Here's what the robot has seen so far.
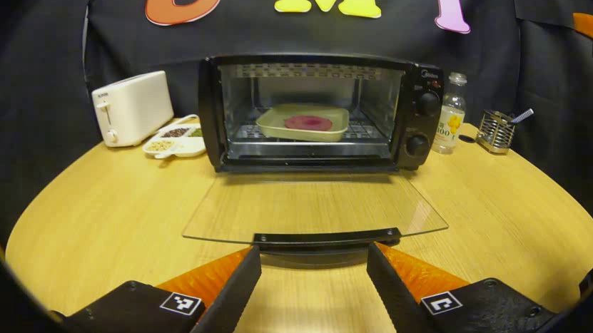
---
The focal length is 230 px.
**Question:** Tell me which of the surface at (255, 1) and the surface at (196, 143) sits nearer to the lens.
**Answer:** The surface at (196, 143) is nearer the lens.

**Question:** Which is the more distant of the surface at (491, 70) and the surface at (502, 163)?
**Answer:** The more distant is the surface at (491, 70).

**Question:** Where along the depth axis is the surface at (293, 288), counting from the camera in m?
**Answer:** 0.188 m.

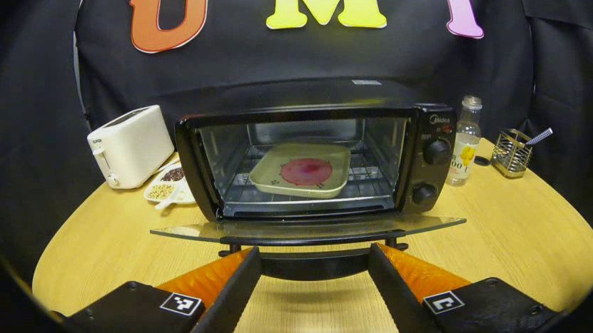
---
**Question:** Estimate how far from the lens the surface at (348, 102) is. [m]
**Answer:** Estimated at 0.220 m.

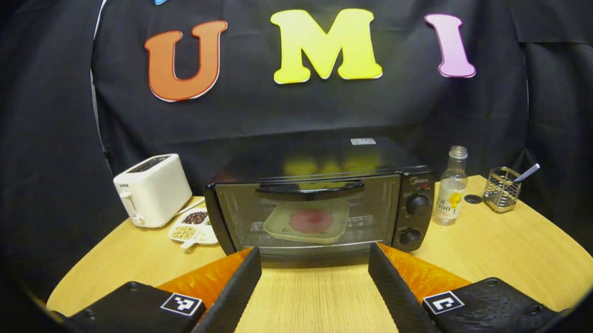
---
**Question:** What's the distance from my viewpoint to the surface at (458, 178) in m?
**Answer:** Approximately 0.351 m.

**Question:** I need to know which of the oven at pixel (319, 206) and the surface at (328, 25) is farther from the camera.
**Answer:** I think the surface at (328, 25).

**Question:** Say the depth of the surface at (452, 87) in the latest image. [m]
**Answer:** Estimated at 0.573 m.

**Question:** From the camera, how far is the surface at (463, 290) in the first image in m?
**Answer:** I'd say 0.064 m.

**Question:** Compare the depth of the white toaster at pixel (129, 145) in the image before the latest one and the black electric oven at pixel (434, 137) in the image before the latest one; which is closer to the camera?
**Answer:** The black electric oven is closest.

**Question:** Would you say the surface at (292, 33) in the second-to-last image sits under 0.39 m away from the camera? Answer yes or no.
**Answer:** No

